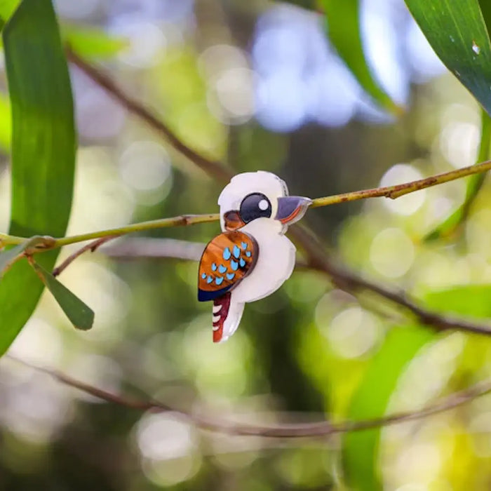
the bird figurine depth estimate: 0.260 meters
depth order the surface at x=254, y=276 vs the surface at x=41, y=150 - farther: the surface at x=41, y=150
the surface at x=440, y=44 z distance from camera: 0.256 meters
the surface at x=273, y=195 depth: 0.261 meters
range the bird figurine @ x=248, y=247 to the surface at x=254, y=276: 0.008 meters
